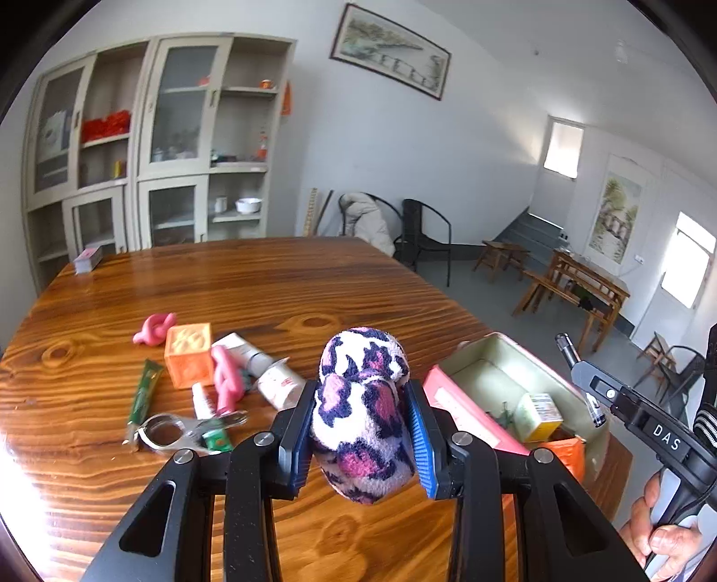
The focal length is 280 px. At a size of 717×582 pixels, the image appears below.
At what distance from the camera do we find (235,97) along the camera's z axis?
1151 millimetres

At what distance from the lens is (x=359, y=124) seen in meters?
1.737

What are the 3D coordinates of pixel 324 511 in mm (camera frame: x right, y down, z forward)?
(-31, 166, 185)

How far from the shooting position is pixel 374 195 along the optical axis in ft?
7.060

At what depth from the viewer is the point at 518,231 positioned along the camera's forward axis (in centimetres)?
355.5

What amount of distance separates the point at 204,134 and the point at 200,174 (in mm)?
223

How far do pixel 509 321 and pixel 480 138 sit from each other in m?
2.037

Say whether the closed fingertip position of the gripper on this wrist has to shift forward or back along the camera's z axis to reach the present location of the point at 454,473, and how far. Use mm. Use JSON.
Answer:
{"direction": "back", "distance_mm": 66}

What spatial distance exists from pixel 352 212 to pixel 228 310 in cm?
160.8

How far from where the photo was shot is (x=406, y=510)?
0.198 meters

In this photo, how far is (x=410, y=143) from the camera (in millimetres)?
2048

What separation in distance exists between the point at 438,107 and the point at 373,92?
29.48 inches

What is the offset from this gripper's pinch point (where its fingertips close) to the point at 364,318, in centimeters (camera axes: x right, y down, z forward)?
(0.4, -2.5, 32.7)

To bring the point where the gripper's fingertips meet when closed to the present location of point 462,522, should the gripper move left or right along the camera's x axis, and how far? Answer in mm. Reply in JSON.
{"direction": "right", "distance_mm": 23}

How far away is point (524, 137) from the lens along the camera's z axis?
275.9 centimetres

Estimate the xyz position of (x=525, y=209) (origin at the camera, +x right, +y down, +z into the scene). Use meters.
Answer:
(2.603, -1.647, 3.599)

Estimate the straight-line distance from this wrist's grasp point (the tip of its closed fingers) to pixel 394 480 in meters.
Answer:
0.055

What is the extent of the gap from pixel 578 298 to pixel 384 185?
204.3 cm

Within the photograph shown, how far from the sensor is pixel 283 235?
1.937 metres

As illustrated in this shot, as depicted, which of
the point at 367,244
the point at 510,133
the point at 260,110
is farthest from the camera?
the point at 510,133

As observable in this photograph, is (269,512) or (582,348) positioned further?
(582,348)

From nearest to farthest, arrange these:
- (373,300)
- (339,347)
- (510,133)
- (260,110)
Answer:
1. (339,347)
2. (373,300)
3. (260,110)
4. (510,133)

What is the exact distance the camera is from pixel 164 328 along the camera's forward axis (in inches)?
12.01

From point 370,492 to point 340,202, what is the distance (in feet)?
6.567

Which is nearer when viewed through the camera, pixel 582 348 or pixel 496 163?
pixel 582 348

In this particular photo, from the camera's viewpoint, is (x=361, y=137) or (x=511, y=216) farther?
(x=511, y=216)

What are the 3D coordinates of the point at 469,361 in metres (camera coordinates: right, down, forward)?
(0.161, 0.073, 0.389)
